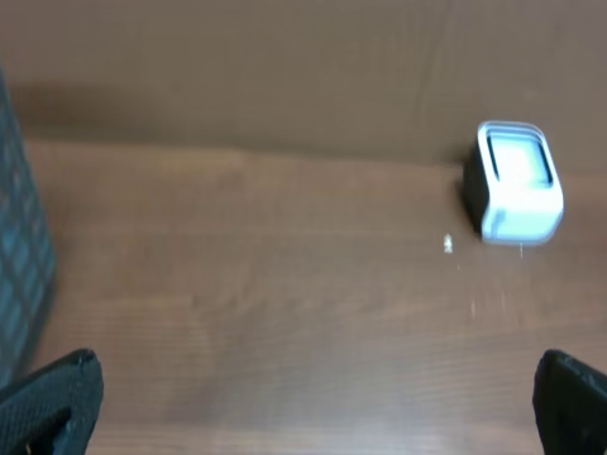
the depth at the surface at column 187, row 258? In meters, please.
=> 0.429 meters.
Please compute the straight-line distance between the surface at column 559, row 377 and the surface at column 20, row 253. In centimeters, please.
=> Around 33.0 centimeters, point to point.
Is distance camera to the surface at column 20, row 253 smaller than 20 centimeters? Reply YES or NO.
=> NO
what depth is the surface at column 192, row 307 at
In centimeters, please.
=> I'd say 38.7 centimeters.
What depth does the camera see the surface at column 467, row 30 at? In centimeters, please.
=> Depth: 47.8 centimeters.
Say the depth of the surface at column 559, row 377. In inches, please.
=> Estimated at 3.1 inches.
